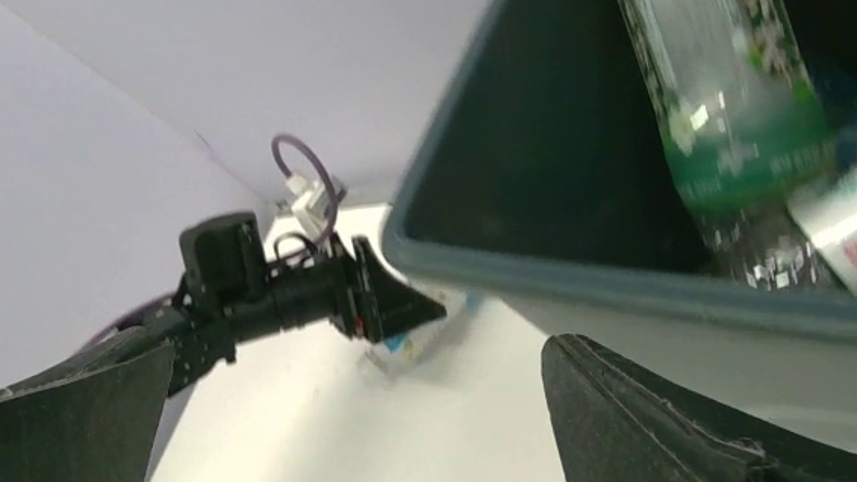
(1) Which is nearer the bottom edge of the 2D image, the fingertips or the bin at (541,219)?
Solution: the fingertips
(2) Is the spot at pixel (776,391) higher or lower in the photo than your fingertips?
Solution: lower
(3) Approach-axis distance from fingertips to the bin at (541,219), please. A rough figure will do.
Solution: around 13cm
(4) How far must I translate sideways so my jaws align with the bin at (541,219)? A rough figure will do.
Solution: 8cm right
